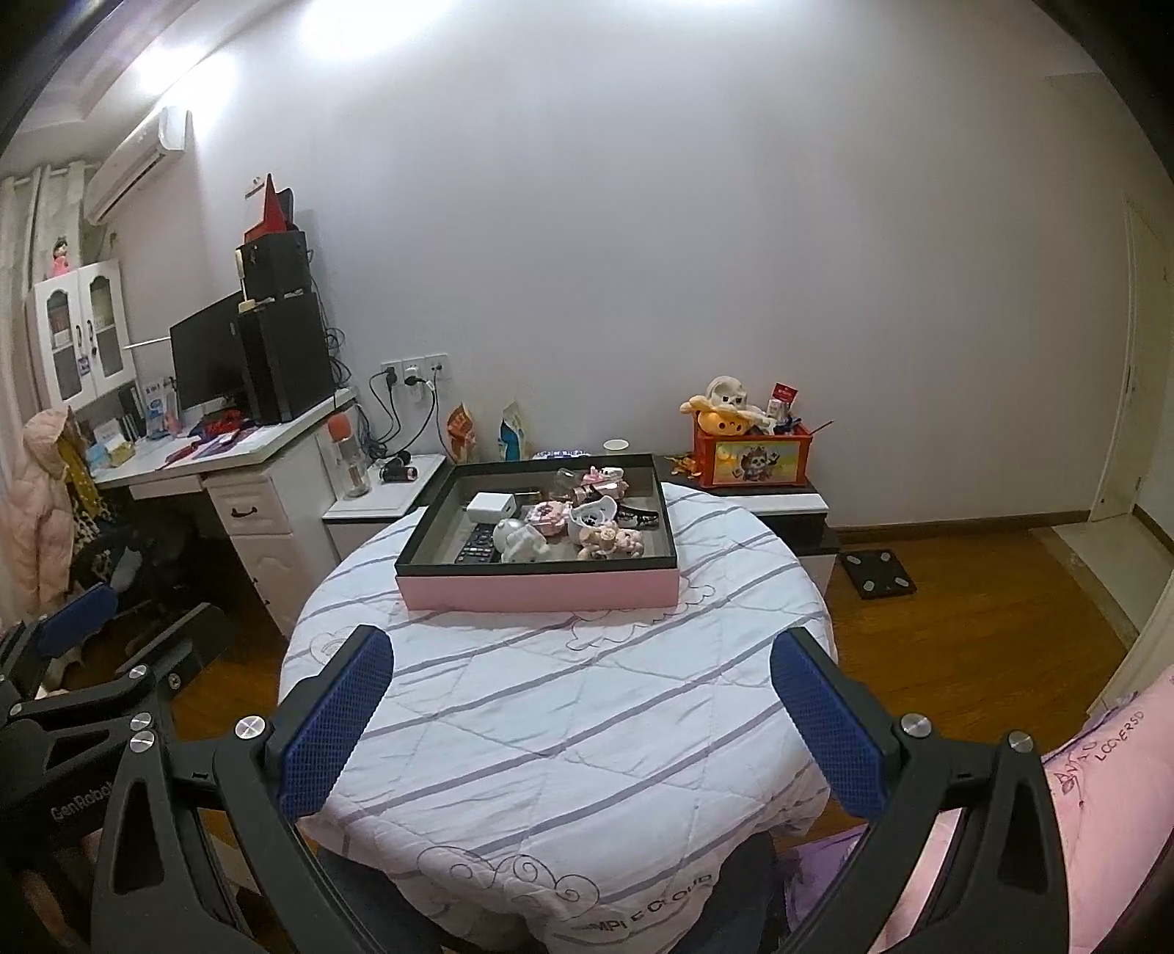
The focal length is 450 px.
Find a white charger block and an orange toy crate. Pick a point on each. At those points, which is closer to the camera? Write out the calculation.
White charger block: pixel (486, 508), depth ~ 54.1 cm
Orange toy crate: pixel (764, 459), depth ~ 119.4 cm
Comparison: 54.1 < 119.4
Closer to the camera: white charger block
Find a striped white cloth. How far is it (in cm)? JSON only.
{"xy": [564, 776], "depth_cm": 28.0}
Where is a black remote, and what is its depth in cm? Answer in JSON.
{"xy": [478, 548], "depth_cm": 51.6}
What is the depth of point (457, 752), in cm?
30.0
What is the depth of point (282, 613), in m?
1.260
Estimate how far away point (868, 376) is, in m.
1.262
